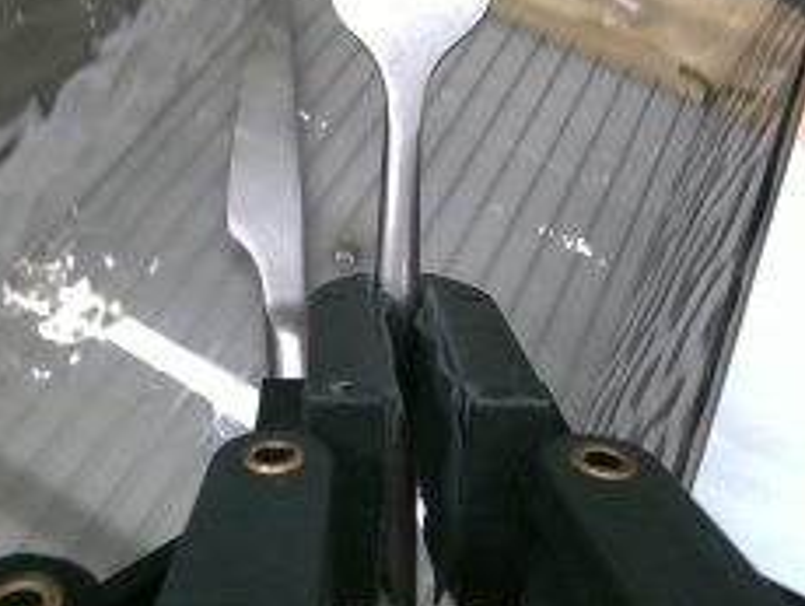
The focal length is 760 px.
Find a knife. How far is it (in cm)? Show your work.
Location: (264, 190)
Edge pixels: (230, 186), (300, 183)
Span in the image = sqrt((300 - 230)^2 + (186 - 183)^2) = 70 px
Physical span: about 2.0 cm
Distance from the camera = focal length * physical span / span in the image = 760 * 2.0 / 70 = 21.7 cm
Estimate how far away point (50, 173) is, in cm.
19.9
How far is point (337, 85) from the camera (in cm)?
24.4
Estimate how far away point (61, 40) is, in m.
0.179
